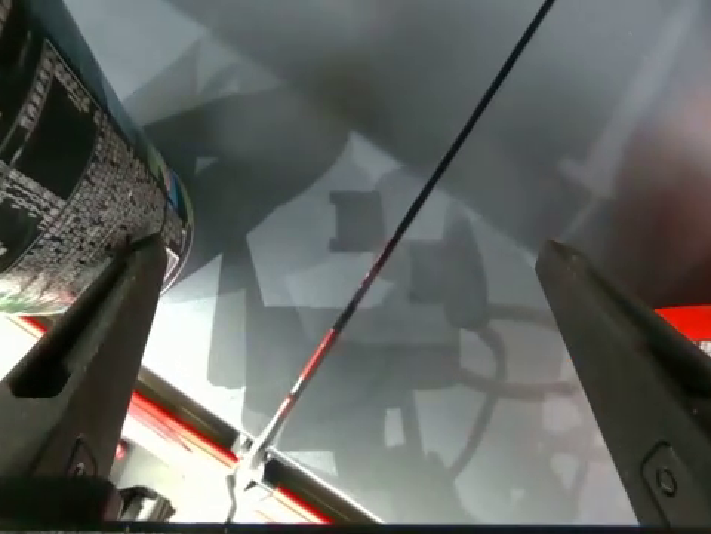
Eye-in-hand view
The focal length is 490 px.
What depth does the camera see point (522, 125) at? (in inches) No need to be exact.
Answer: 9
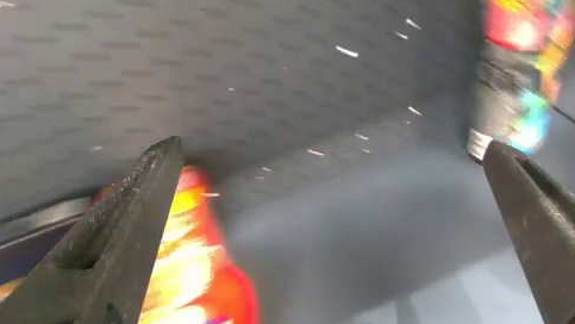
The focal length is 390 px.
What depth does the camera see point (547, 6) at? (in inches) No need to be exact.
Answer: 12
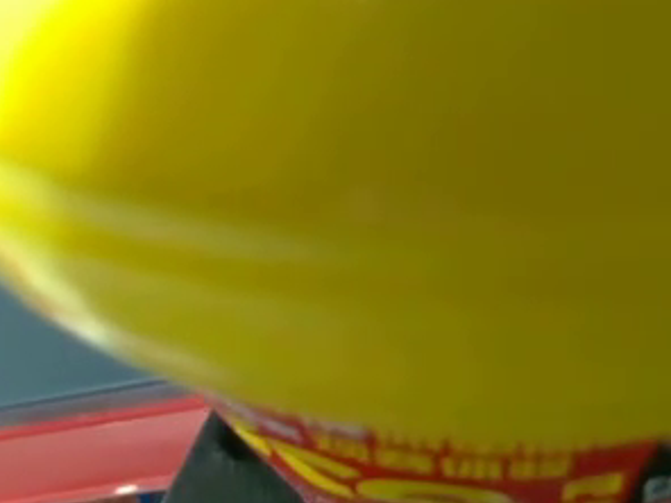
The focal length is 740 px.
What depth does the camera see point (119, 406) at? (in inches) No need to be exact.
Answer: 12
